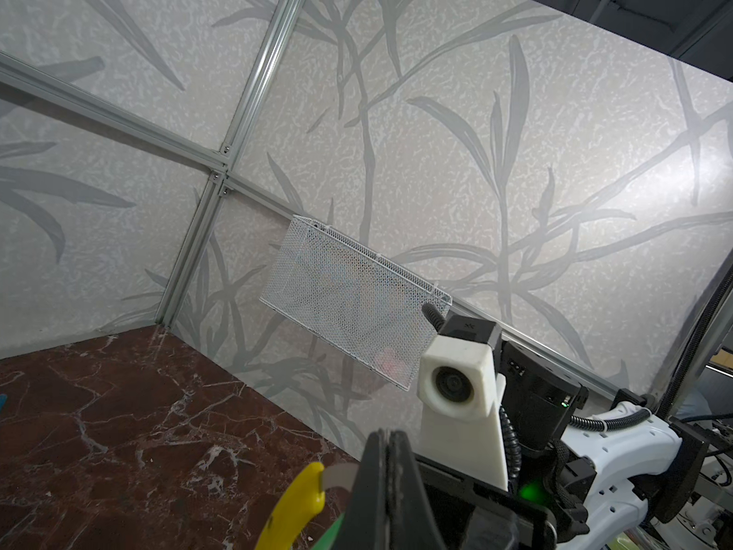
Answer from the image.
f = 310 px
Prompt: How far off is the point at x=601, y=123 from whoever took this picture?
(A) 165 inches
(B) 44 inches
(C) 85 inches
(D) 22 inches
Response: (D) 22 inches

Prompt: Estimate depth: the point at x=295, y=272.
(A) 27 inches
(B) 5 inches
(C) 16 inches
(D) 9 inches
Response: (A) 27 inches

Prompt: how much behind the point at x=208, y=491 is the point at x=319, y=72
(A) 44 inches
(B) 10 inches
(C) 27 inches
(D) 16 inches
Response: (B) 10 inches

